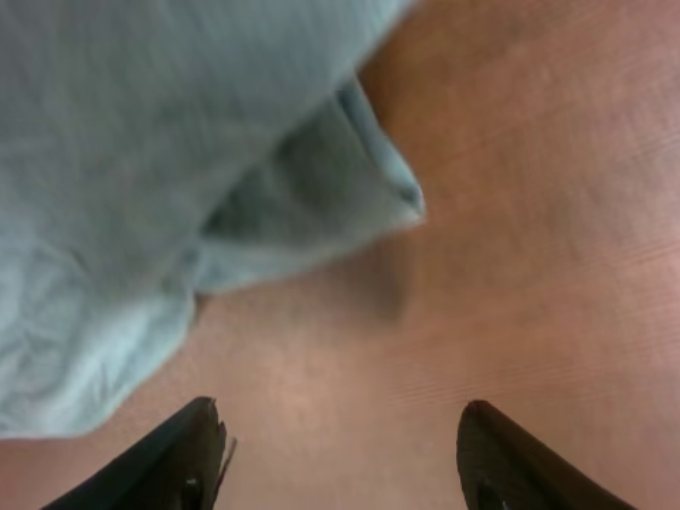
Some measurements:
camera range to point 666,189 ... 9 cm.
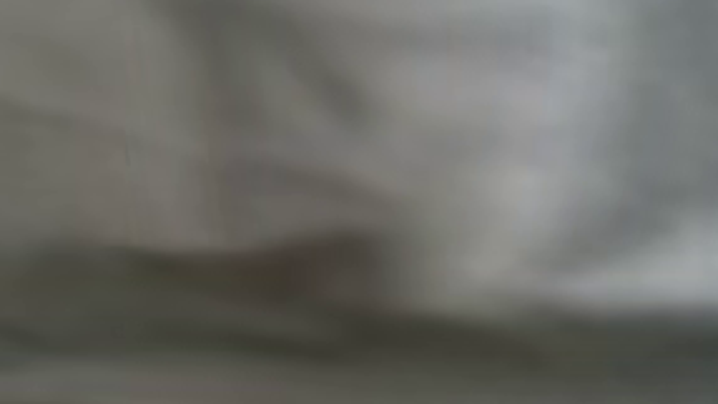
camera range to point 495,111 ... 9 cm.
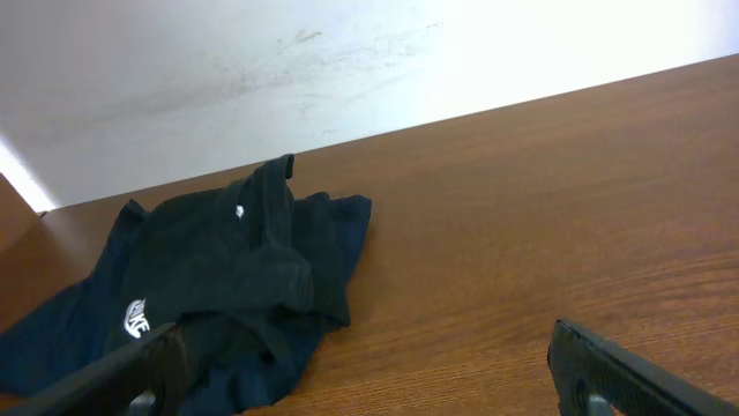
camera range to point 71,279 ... 45 cm.
